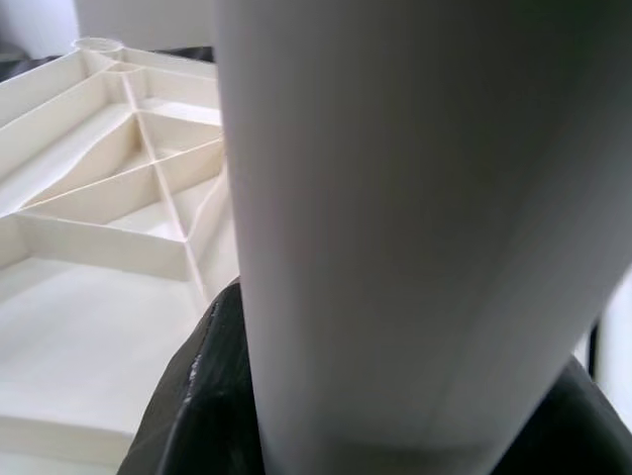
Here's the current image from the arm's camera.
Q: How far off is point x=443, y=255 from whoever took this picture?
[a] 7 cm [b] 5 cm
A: [b] 5 cm
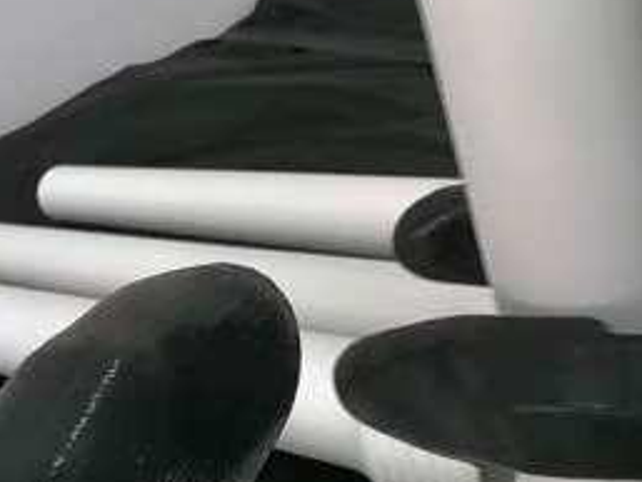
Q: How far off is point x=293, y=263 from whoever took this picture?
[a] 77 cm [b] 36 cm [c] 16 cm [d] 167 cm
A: [b] 36 cm
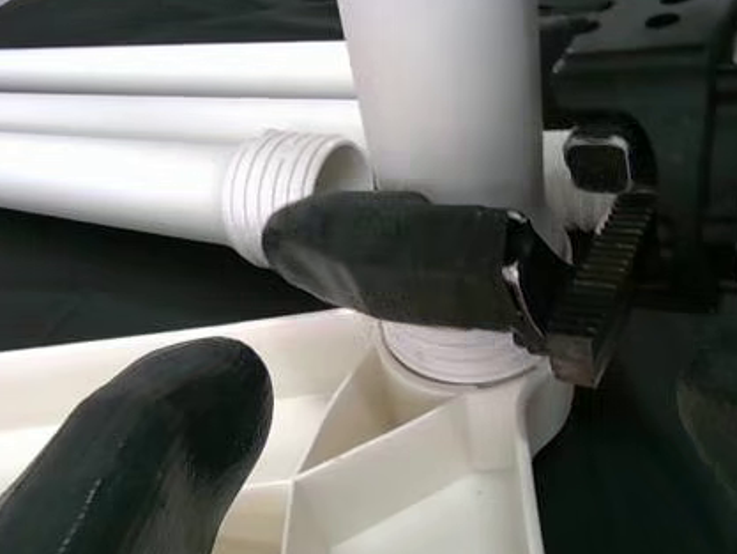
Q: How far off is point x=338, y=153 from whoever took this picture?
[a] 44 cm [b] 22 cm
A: [b] 22 cm
